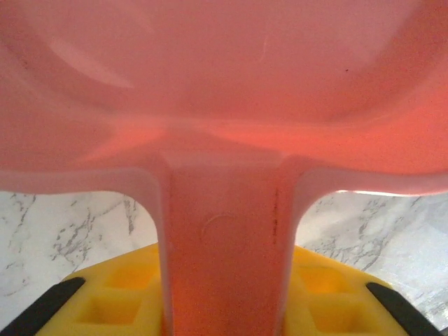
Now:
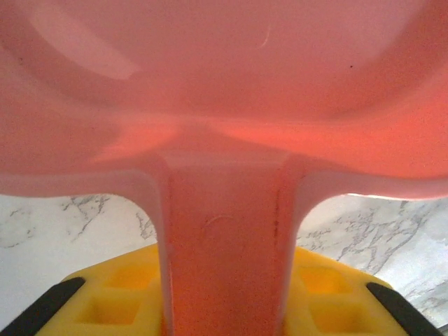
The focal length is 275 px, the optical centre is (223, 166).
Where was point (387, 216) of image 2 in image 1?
[348, 242]
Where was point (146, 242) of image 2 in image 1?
hidden
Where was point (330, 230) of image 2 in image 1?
hidden
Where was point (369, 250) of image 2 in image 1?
hidden
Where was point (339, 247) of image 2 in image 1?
hidden
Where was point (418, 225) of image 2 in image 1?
[380, 247]
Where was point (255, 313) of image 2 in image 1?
moved
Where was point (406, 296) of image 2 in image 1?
hidden
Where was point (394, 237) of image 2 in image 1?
[360, 259]
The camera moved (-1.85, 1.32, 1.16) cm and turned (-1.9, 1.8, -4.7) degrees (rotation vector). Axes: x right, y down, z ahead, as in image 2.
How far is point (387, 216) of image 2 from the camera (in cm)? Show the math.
In image 1: (348, 242)
Lens distortion: small
With the camera's turn undone = (348, 242) rotated by (1.9, -1.8, 4.7) degrees = (331, 241)
Parallax in x = 331 − 387 = -56 px
Pixels from centre = 331 − 223 = 108 px
Depth = (focal length × move right − pixels from centre × move ahead) / parallax = (275 × (-1.85) − 108 × 1.16) / (-56) = (-508.75 − 125.28) / (-56) = -634.03 / (-56) = 11.3 cm
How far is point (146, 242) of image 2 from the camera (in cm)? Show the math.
In image 1: hidden, so can't triangulate
Depth ≈ 11.1 cm
